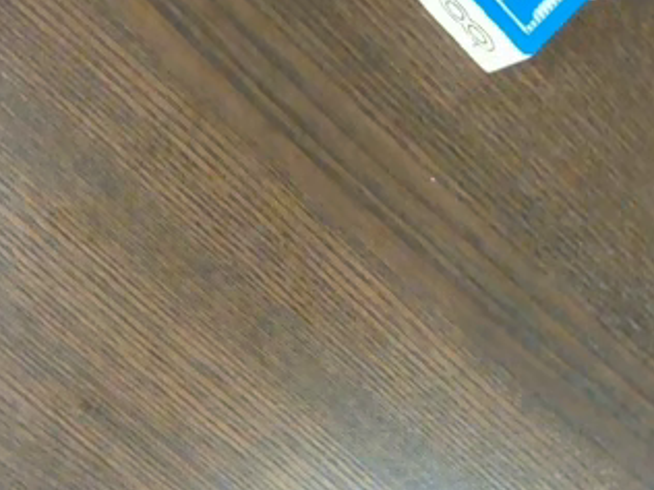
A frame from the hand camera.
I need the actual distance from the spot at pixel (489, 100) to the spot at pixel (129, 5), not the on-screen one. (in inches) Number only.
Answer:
4.0
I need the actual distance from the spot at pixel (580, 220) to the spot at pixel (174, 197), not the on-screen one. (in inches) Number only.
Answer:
4.6
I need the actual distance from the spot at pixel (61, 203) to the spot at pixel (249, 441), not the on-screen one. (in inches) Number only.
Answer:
3.4
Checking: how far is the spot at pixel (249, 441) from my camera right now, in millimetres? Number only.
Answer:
199
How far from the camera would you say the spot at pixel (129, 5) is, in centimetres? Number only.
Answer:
18.1
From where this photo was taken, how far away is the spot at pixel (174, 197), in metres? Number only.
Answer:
0.189
